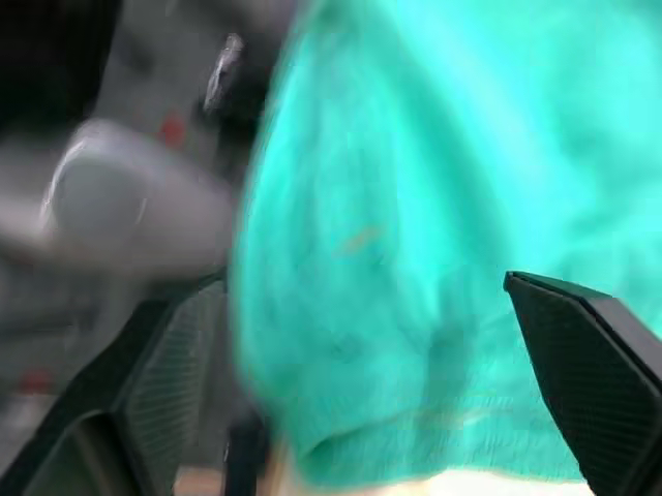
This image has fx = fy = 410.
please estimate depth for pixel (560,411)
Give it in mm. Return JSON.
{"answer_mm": 81}

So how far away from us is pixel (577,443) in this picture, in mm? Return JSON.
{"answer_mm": 75}

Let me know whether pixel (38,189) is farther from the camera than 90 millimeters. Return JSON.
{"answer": true}

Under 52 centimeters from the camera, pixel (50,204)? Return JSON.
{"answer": true}

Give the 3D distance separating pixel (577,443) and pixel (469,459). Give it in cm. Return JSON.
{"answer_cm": 4.6}

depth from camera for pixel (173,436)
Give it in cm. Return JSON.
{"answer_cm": 7.0}

